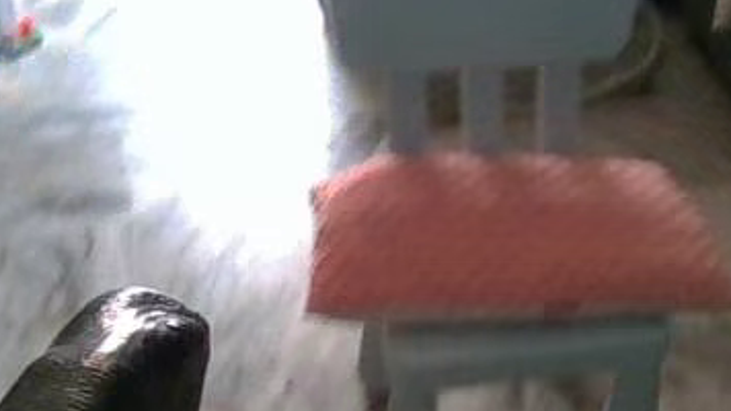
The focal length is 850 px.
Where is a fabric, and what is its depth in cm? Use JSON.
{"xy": [456, 233], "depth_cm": 83.1}
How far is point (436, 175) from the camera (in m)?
0.90
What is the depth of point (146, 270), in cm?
134.4
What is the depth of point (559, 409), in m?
1.11
